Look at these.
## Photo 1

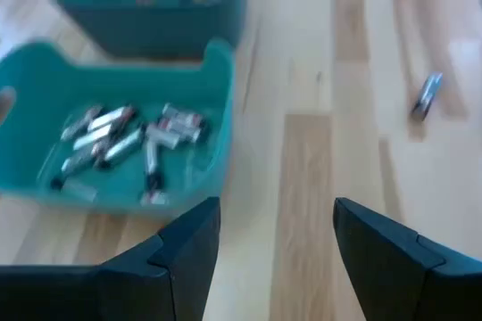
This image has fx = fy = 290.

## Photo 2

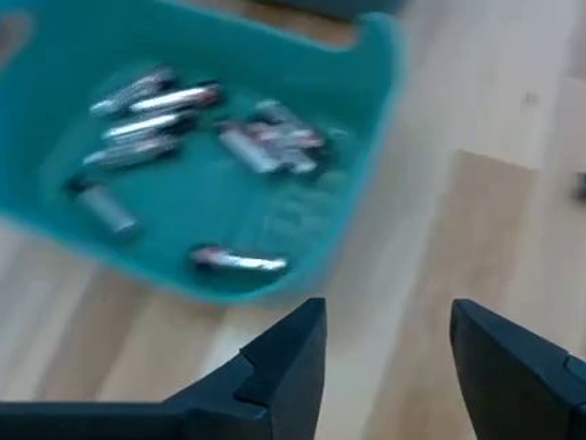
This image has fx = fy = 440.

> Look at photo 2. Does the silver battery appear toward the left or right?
Left.
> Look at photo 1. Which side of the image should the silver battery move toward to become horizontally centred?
Right.
